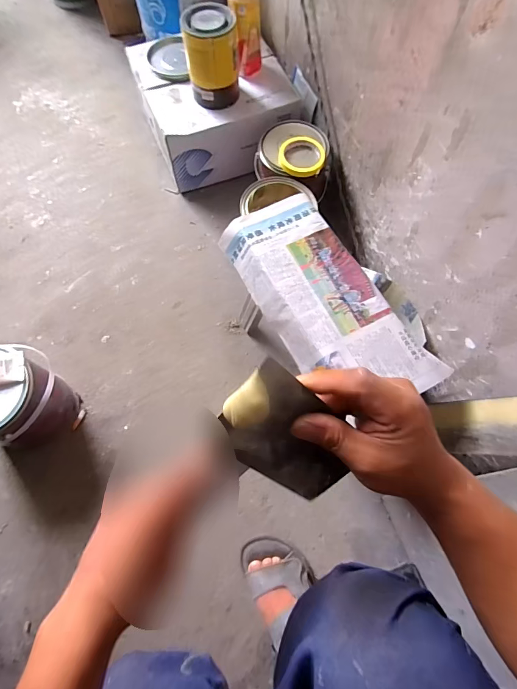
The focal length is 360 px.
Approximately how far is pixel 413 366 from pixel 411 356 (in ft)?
0.051

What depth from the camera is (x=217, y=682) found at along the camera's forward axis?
0.445m

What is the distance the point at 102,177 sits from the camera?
3.257 ft

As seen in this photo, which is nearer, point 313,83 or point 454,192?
point 454,192

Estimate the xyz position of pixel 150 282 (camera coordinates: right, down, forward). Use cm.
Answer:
(-25.8, -14.9, 86.3)

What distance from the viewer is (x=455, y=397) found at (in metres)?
0.708

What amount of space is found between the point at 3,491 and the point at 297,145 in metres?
0.931

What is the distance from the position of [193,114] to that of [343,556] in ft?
3.271

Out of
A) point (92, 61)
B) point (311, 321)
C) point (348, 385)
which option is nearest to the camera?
point (348, 385)

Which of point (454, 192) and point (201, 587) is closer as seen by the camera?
point (454, 192)

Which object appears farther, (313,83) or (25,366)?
(313,83)

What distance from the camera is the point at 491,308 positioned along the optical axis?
0.558m

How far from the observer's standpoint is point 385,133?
0.663 m

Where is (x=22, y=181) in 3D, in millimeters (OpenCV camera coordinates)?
(-626, -432, 973)

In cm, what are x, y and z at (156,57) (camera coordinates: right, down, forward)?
(-24.9, -70.6, 90.7)

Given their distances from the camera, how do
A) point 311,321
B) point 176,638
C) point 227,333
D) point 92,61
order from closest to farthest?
point 311,321, point 176,638, point 227,333, point 92,61

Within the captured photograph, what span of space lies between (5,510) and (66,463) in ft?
0.430

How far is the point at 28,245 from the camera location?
2.950 ft

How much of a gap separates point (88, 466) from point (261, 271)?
0.521 metres

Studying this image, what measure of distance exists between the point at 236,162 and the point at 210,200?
0.117m

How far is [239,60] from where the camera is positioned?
84.7cm

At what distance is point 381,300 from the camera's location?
564mm

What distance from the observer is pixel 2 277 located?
0.872m
